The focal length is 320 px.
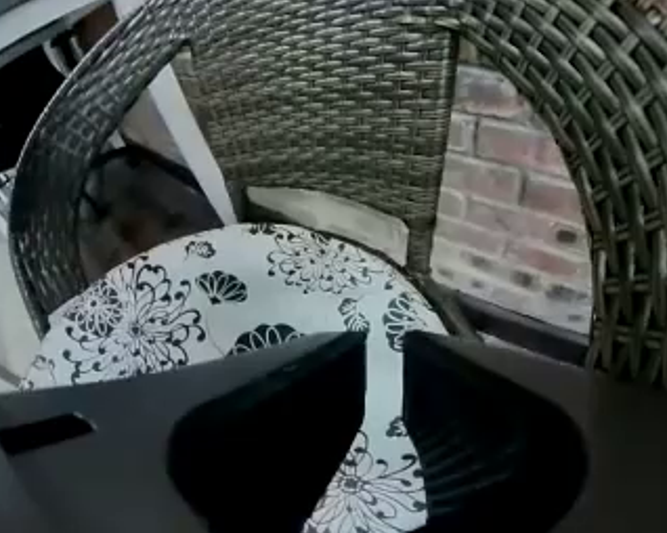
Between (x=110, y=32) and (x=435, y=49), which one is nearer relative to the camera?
(x=435, y=49)

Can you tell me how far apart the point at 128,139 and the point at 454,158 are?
5.601 feet

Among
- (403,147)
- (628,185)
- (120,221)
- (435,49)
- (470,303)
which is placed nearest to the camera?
(628,185)

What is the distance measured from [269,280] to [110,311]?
0.18 m

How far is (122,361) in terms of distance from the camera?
303 millimetres

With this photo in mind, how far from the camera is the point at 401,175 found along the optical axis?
0.26 m

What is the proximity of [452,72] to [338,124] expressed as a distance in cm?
11.6

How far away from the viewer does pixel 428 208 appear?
0.26 meters

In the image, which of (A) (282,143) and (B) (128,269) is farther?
(B) (128,269)

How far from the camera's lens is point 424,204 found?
0.26 m

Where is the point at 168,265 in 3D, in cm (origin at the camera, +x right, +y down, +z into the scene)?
(-18.5, 0.5, 35.4)

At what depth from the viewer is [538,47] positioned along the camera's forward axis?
0.11m

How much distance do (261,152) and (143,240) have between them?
38.38 inches

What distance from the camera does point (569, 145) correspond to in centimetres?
11.3

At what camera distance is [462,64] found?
265 millimetres

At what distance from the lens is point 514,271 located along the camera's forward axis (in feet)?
1.50

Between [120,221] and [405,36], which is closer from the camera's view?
[405,36]

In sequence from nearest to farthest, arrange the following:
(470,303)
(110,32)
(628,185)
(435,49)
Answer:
(628,185), (435,49), (110,32), (470,303)

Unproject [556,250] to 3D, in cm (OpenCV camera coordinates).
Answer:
(30.3, -0.7, 37.6)

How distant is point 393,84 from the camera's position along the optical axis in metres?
0.21

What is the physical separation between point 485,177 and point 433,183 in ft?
0.53

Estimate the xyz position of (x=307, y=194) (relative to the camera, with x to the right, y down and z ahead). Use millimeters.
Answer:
(-57, -149, 661)

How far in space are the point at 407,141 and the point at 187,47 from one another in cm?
25.7
